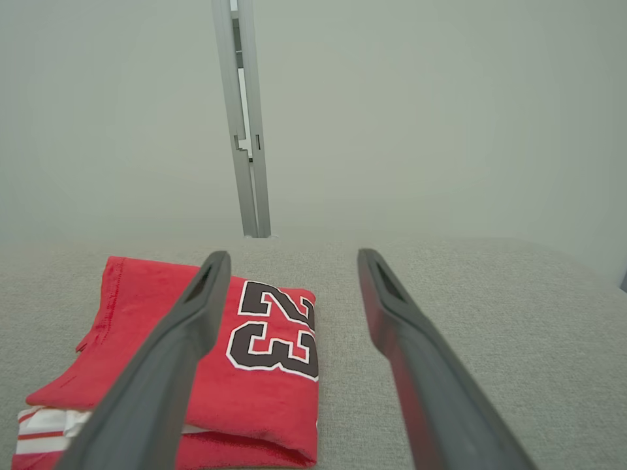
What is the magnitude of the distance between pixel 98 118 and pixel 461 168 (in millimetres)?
902

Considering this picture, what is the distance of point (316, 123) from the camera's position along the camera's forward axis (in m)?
0.754

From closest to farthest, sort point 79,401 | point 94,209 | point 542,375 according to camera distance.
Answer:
point 79,401 < point 542,375 < point 94,209

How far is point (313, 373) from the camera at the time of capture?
0.834ft

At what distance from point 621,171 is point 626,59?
9.47 inches

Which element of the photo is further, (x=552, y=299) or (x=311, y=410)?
(x=552, y=299)

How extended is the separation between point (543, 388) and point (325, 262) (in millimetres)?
261

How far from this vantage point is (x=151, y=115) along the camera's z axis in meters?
0.758

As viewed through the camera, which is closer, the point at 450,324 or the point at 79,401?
the point at 79,401

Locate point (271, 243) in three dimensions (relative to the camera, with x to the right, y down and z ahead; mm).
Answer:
(-69, 13, 523)

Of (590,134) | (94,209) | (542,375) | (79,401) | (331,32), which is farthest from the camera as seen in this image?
(94,209)

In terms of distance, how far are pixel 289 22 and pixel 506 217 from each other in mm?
678

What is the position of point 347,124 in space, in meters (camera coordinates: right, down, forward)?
(0.076, -0.255, 0.752)

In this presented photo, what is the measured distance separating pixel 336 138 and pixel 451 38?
303 mm

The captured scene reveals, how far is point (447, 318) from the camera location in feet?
1.124

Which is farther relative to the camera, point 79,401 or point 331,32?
point 331,32

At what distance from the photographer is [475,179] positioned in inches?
31.20

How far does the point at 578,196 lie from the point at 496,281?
0.574 m

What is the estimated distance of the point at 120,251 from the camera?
1.643 feet

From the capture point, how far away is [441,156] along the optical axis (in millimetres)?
775

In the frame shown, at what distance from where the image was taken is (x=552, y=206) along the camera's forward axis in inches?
31.95

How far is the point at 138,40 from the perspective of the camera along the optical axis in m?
0.692

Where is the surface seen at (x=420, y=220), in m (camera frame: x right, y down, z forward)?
(0.267, -0.035, 0.840)
